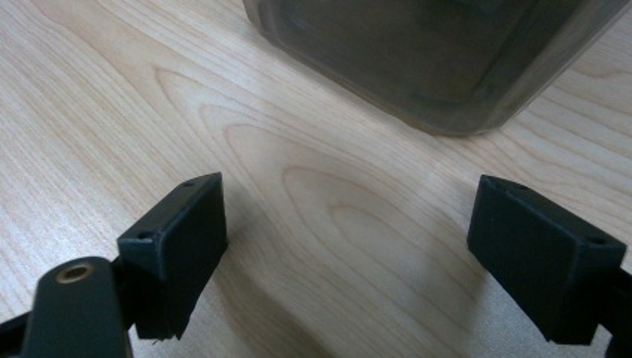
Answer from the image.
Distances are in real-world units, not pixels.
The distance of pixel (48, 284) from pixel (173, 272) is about 20 millimeters.
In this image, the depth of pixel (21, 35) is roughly 148 millimeters.
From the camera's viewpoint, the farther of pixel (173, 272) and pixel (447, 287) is pixel (447, 287).
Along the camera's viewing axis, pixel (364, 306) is 92 millimeters out.
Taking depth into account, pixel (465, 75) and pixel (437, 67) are 9 millimeters apart.
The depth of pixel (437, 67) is 99 millimeters.
